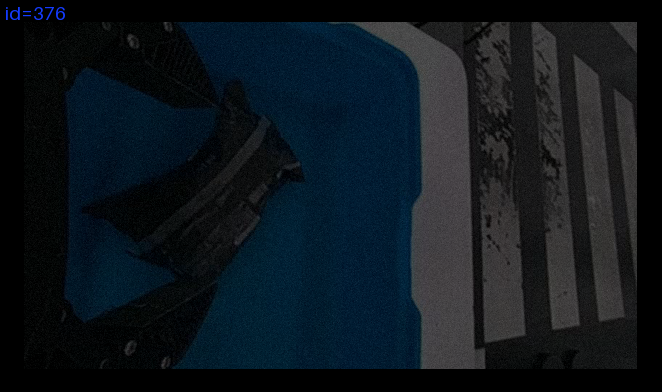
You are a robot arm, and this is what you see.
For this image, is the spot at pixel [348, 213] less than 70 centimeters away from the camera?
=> Yes
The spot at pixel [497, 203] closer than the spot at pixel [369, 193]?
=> No
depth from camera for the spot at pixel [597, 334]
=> 228.7 centimeters
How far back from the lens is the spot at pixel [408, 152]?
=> 24.7 centimeters
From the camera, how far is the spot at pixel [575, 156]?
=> 248.1 centimeters
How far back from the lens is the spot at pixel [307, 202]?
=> 27.7 centimeters
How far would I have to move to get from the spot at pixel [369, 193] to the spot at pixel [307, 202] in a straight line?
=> 5.6 centimeters
